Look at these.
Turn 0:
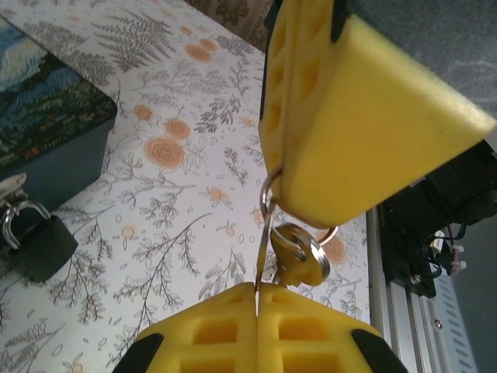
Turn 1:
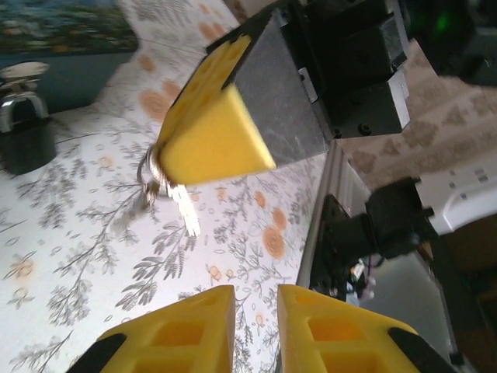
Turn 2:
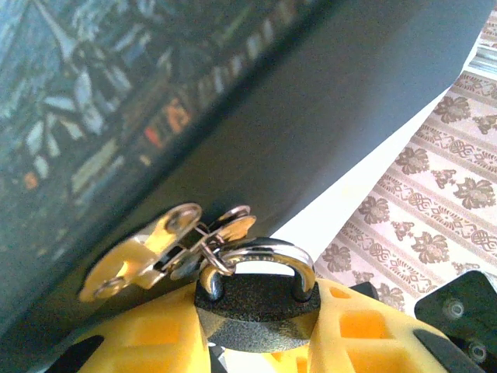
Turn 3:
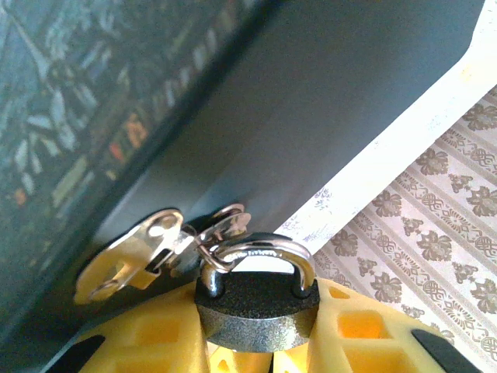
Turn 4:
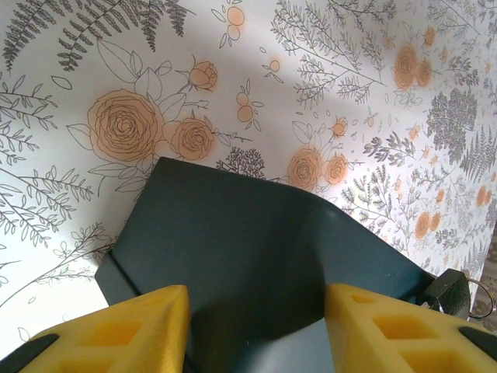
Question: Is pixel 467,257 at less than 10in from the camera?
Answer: no

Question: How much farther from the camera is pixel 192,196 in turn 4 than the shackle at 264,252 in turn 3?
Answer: 2.9in

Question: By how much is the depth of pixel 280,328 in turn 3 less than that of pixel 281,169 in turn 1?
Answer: 15.1in

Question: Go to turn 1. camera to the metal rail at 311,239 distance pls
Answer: approx. 17.1in

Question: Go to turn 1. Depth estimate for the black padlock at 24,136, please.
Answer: approx. 7.0in

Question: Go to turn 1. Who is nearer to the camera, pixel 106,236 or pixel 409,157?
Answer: pixel 106,236

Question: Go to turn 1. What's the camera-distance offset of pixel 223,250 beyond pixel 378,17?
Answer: approx. 7.2in

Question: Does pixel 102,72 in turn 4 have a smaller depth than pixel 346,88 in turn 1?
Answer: no

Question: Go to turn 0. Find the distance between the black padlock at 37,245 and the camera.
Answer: approx. 6.9in

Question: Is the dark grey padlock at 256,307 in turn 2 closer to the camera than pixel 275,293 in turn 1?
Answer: yes

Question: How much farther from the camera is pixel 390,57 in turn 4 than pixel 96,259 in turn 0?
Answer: 3.4in

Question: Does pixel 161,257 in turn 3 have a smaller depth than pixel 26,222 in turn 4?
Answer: yes

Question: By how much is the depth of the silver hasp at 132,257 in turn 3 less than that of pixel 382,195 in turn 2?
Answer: 25.3in

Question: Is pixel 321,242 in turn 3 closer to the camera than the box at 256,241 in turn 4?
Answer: no

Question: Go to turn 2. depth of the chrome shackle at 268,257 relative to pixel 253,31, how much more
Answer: approx. 1.1in

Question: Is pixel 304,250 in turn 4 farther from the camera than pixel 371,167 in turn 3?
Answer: no

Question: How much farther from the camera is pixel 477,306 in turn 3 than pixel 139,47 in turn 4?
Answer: 17.5in

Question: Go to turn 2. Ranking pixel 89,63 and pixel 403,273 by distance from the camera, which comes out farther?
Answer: pixel 403,273

